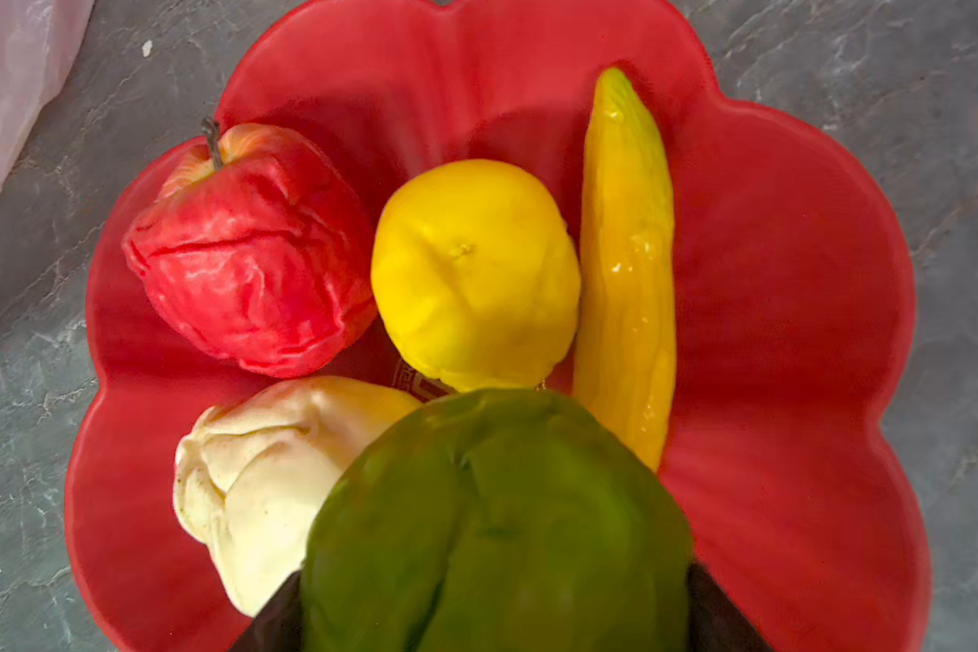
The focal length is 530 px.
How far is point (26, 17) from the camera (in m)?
0.238
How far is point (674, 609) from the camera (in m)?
0.081
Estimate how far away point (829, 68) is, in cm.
18.8
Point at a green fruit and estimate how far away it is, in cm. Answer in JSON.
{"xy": [500, 488], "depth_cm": 8.0}
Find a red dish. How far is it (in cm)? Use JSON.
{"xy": [803, 331], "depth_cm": 14.9}
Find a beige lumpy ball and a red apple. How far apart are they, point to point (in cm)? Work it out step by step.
Beige lumpy ball: pixel (263, 479), depth ≈ 14.3 cm
Red apple: pixel (251, 251), depth ≈ 14.1 cm
Gap across the image ≈ 5.7 cm
Depth gap = 14.3 − 14.1 = 0.2 cm
Straight-line distance = √(gap across the image² + depth gap²) = √(5.7² + 0.2²) = 5.7 cm
